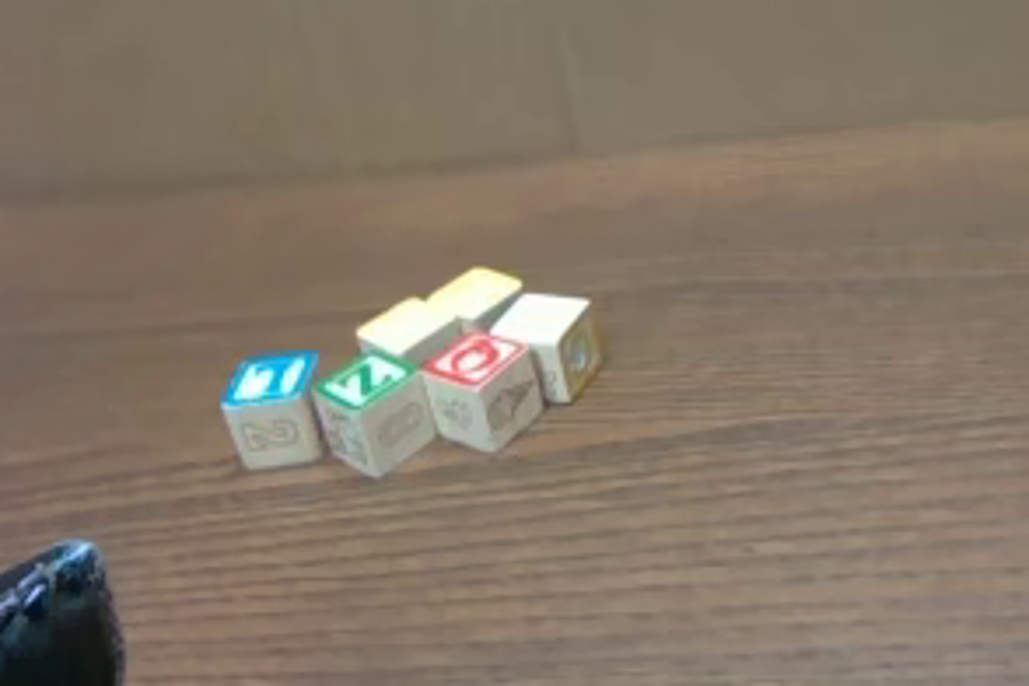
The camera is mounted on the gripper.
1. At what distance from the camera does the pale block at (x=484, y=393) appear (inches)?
Maybe 16.0 inches.
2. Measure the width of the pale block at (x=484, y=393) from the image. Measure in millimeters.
Roughly 41 millimeters.
